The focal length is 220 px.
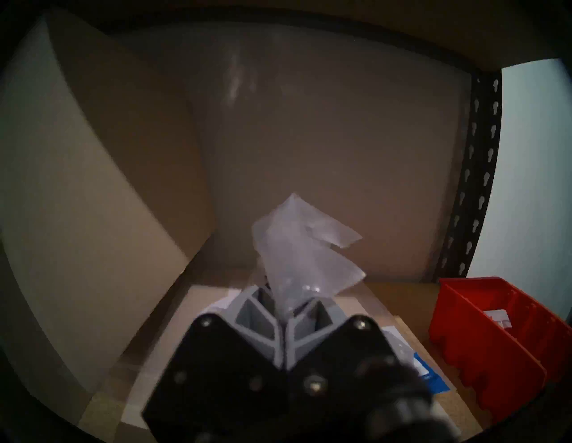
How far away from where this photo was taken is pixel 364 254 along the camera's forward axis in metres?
0.353

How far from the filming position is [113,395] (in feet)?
0.290

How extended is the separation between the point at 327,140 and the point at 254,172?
114 mm

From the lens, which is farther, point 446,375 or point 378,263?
point 378,263

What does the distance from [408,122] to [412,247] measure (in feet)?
0.660

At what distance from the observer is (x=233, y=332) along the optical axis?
72 millimetres

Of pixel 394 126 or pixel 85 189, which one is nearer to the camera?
pixel 85 189

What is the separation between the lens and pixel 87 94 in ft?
0.287

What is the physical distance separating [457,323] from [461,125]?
303 mm

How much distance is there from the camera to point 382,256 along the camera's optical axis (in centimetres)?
35.5

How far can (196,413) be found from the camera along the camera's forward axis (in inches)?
1.70

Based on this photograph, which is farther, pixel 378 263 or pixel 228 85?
pixel 378 263

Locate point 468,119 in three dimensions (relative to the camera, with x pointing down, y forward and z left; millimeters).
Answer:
(-161, 293, -295)

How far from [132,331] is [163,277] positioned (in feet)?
0.145

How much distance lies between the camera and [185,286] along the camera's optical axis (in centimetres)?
20.6

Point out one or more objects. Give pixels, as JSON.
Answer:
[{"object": "clear plastic bag", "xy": [304, 248]}]

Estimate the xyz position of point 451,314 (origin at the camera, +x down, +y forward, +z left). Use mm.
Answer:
(91, 186, -162)

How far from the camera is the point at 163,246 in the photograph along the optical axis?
142 mm
